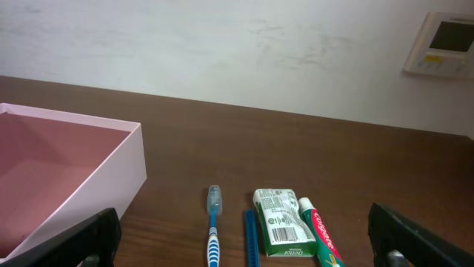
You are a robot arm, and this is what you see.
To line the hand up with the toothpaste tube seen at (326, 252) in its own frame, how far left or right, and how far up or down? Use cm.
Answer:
right 9.8 cm, then down 15.1 cm
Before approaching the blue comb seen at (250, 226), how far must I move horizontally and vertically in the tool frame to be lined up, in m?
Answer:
right 0.018 m, then down 0.151 m
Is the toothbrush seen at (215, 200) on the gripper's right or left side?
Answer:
left
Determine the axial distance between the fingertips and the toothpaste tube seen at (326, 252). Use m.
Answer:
~0.108 m
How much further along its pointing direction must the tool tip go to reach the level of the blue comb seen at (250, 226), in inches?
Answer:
~5.7 in
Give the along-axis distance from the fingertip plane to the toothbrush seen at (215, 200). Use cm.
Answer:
~16.9 cm
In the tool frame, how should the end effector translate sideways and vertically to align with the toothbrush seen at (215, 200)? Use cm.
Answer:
left 2.6 cm, then down 13.3 cm
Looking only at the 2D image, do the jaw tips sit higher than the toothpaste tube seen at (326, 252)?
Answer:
yes
